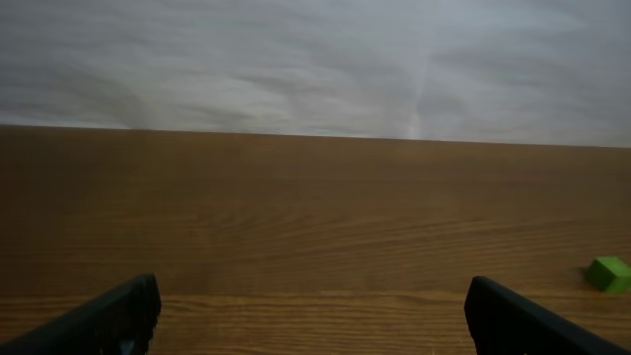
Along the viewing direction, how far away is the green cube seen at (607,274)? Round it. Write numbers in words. thirty-three centimetres
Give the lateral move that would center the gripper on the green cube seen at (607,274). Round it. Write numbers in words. right by thirty centimetres
